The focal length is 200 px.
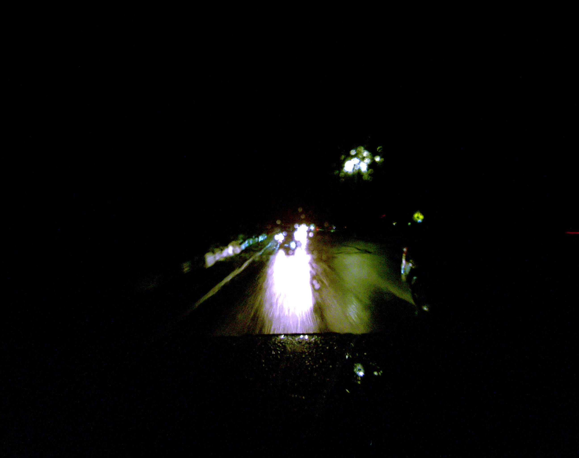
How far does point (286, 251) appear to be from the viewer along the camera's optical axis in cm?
1457

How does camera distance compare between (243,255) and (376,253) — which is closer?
(243,255)

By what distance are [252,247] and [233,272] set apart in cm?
746

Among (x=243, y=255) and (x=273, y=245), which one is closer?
(x=243, y=255)

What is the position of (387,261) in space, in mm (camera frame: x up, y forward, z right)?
(-1353, 9262, 4402)

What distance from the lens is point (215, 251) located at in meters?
7.83

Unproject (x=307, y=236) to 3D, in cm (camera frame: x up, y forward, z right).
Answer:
(-85, 3316, 277)

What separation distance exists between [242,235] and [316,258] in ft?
15.8

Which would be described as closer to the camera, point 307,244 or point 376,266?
point 376,266

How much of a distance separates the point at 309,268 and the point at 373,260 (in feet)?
11.1

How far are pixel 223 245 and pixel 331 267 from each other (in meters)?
4.65

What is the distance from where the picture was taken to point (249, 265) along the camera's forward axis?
917 cm

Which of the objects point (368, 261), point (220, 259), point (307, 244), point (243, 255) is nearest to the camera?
point (220, 259)

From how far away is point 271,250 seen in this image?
47.7 feet

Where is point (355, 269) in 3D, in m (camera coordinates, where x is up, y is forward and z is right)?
(-1.45, 7.72, 2.45)

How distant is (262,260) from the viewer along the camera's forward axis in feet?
34.2

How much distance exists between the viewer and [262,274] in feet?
24.3

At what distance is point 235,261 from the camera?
28.2 feet

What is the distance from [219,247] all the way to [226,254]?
629 mm

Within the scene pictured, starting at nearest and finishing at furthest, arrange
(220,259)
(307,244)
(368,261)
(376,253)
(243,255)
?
(220,259), (368,261), (243,255), (376,253), (307,244)

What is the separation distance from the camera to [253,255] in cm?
1138

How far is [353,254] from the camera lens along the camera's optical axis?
11.8 meters

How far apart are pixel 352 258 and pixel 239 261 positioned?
18.2ft
